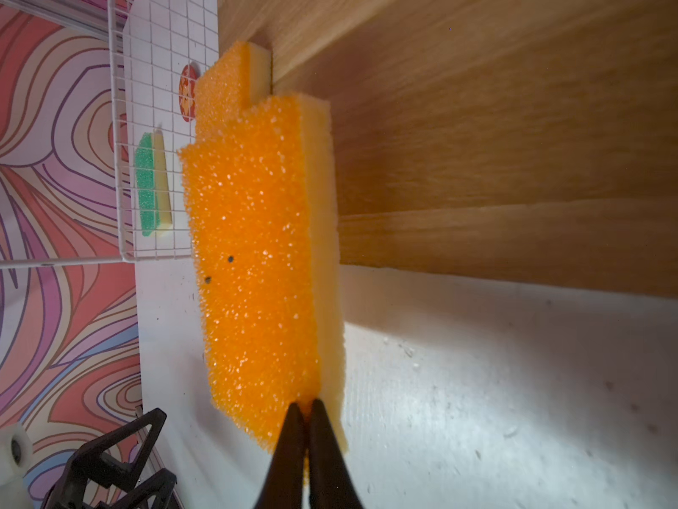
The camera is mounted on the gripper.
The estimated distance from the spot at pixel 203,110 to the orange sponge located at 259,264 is 15.3cm.
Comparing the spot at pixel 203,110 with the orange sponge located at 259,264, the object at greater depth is the spot at pixel 203,110.
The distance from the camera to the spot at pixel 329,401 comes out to 8.9cm.
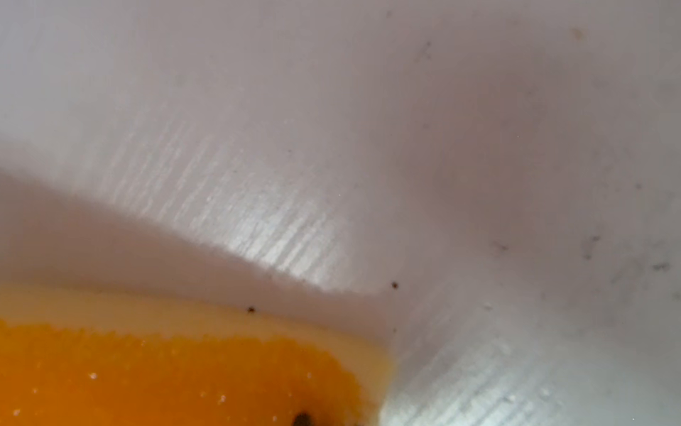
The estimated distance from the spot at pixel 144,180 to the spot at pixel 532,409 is 9.0cm.
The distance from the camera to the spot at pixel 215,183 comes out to 9.6cm.
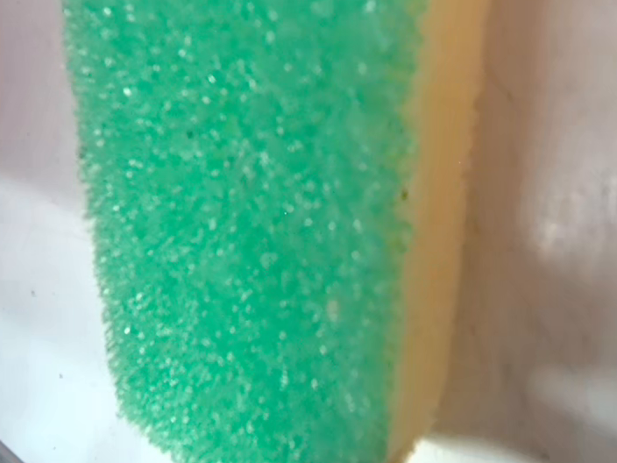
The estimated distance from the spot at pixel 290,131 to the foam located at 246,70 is 1.0cm.
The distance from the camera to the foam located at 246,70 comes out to 8.1cm.
